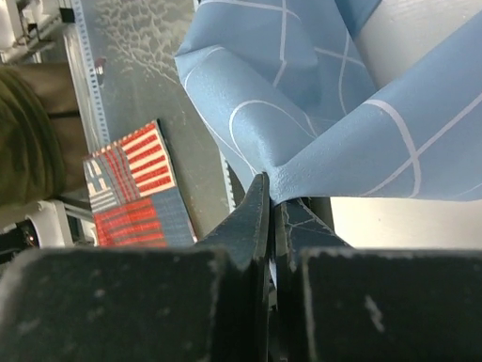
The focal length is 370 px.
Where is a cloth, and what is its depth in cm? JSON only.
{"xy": [20, 162], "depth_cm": 87.9}
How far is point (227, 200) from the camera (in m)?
0.521
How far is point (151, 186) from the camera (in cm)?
64.3
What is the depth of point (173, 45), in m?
0.530
